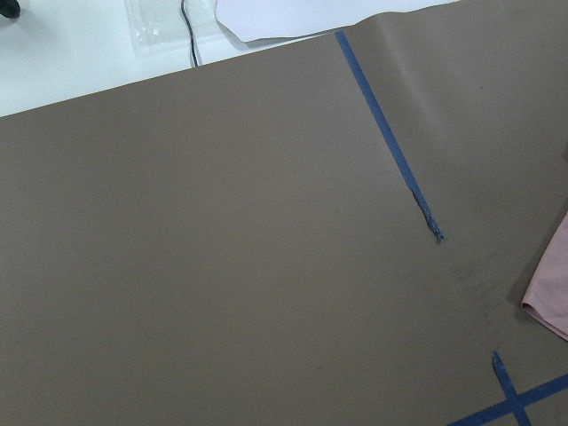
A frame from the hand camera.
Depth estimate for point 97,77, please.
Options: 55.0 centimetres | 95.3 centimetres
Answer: 55.0 centimetres
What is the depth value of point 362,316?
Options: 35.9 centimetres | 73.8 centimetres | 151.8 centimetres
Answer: 35.9 centimetres
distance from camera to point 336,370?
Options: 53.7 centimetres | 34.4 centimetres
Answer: 34.4 centimetres
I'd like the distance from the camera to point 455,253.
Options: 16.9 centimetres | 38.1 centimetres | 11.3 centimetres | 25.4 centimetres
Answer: 38.1 centimetres
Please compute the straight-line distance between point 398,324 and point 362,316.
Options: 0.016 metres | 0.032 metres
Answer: 0.032 metres
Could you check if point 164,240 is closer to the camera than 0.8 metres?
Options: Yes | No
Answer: Yes
